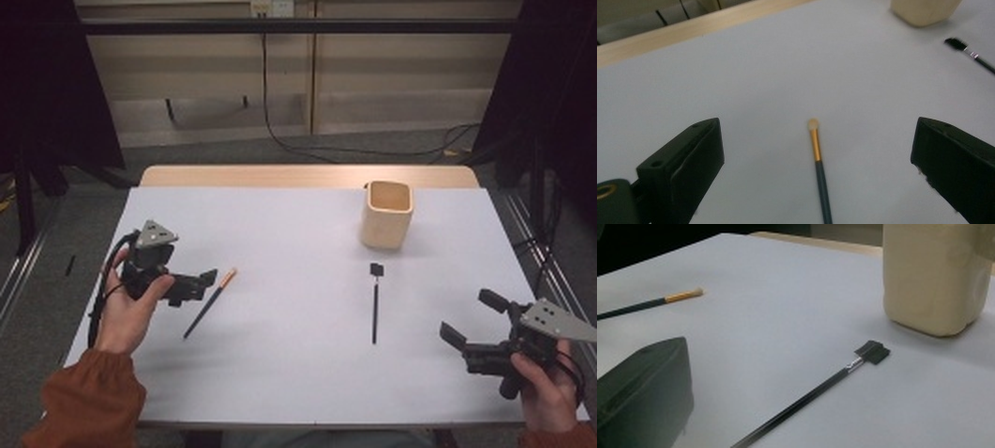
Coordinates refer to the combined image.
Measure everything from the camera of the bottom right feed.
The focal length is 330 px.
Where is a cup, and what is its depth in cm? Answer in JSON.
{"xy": [939, 265], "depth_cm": 26.9}
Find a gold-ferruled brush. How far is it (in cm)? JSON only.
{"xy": [640, 306], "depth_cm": 42.5}
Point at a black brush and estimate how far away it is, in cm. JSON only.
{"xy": [803, 401], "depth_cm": 25.2}
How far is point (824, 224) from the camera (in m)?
1.852
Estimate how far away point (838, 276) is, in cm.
46.2
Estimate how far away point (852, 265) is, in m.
0.492
